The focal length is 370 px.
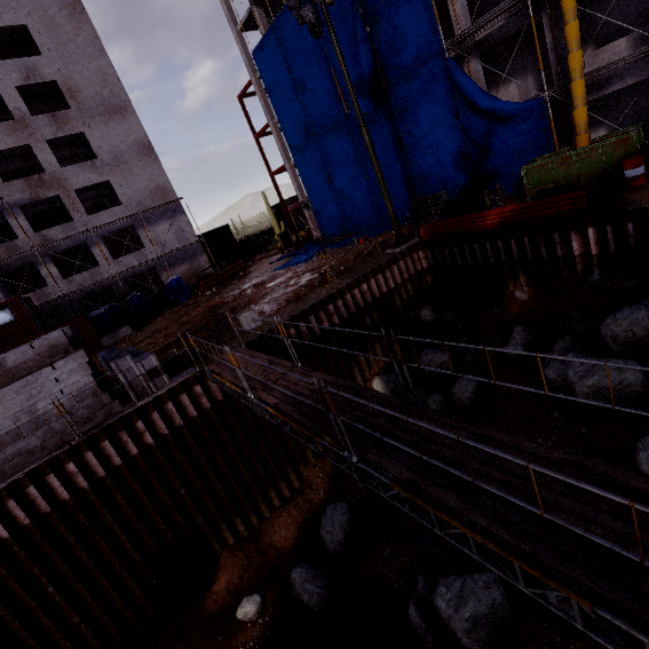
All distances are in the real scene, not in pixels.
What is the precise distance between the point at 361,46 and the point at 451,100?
653 cm

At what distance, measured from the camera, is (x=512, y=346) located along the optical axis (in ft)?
42.3

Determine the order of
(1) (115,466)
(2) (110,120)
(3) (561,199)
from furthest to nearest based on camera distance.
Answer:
(2) (110,120) > (3) (561,199) > (1) (115,466)

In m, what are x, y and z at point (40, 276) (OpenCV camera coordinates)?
(-27.45, -4.73, 34.65)

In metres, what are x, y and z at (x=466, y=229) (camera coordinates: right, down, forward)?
(5.88, -3.99, 15.22)

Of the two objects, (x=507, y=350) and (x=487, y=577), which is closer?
(x=507, y=350)

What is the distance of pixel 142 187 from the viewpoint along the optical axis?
31835 millimetres

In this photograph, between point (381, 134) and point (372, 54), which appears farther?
point (381, 134)

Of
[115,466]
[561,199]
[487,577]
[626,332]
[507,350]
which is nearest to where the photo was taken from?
[507,350]

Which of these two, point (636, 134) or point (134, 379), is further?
point (636, 134)

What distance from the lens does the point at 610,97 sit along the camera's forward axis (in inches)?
735

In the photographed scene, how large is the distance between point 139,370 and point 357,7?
22.2m

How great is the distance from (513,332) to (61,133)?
35327 mm

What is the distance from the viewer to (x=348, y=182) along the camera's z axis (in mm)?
27550

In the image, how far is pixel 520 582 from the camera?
373 centimetres

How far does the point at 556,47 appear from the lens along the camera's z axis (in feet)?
52.6

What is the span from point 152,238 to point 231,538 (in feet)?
85.2

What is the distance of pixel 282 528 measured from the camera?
533 inches

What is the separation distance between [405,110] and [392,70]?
225 cm

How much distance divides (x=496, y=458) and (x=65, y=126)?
123ft

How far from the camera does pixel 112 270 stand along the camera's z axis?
3109 cm

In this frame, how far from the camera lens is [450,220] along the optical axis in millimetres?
15742

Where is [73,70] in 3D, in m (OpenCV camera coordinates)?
(-20.30, -20.62, 28.48)
